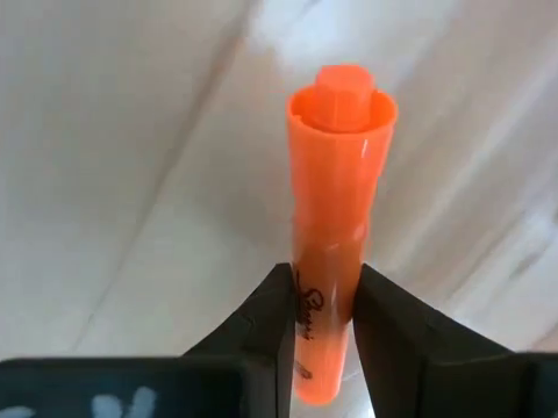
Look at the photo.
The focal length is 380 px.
From this vantage point, how far off is the surface at (122,202)? Give it in centimetres. 10.1 cm.
Please tell me the depth of the orange marker seen at (337,174) as seen from the camera. Give it in centimetres. Approximately 6.4 cm.
How far back from the lens is the surface at (140,63)? Give it in centimetres. The depth is 8.7 cm.
nearer the camera? the surface at (152,166) or the surface at (414,383) Pretty sure it's the surface at (414,383).
Is the surface at (112,110) nearer than 3.7 cm to the camera or not? no
Quick one: depth of the surface at (121,192)? Give it in centimetres. I'd say 10.0 cm.
how far away is the surface at (162,49) from the camera in this shot
Give it in centimetres. The camera is 8.7 cm from the surface at (162,49).
Estimate the distance that separates the orange marker seen at (337,174) and the surface at (414,383). Give it in centimetres. Estimated: 3.7 cm.
